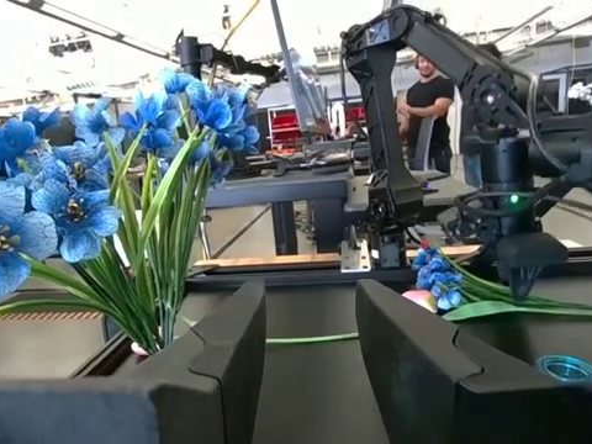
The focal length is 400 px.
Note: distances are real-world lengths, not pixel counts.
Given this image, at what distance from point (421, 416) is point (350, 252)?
711 mm

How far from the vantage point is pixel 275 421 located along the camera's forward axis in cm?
36.4

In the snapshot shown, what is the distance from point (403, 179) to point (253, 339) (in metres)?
0.597

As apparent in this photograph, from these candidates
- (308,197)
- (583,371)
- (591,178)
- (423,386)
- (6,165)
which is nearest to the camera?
(423,386)

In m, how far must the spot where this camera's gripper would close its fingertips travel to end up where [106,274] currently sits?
0.162

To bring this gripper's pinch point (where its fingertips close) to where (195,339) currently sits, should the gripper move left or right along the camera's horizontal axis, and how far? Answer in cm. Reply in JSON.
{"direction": "left", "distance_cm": 2.2}

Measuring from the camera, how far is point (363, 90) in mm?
647

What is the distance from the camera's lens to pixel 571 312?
50.9cm

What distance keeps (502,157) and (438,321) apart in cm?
45.3

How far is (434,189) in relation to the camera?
111.8 cm

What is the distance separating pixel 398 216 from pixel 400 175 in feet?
0.211

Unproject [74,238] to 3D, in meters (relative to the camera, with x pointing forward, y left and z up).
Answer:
(0.176, 0.101, -0.008)

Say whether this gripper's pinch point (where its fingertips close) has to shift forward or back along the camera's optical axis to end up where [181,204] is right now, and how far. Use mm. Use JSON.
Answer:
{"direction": "forward", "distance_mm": 145}

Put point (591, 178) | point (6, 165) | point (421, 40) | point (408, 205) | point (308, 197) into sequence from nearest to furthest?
point (6, 165)
point (591, 178)
point (421, 40)
point (408, 205)
point (308, 197)

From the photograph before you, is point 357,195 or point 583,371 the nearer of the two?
point 583,371

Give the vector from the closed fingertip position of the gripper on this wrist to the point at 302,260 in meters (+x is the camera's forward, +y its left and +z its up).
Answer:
(0.671, -0.008, -0.056)

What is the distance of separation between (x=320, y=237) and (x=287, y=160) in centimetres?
25.8

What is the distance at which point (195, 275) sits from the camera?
0.739m

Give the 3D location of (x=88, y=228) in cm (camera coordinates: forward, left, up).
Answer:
(18.0, 9.6, -0.3)

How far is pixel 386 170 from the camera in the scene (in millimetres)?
639

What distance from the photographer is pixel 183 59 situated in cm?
105.0

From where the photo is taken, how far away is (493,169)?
0.480m

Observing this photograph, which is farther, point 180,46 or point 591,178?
point 180,46

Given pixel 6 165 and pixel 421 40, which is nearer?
pixel 6 165

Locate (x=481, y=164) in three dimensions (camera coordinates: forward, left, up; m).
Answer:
(0.494, -0.224, 0.069)

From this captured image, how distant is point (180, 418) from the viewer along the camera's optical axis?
0.039m

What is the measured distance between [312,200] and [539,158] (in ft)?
2.063
